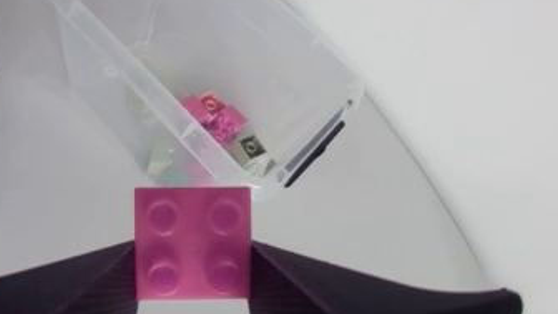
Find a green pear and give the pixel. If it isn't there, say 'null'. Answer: null
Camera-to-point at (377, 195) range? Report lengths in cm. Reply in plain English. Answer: I'd say 55.8 centimetres.
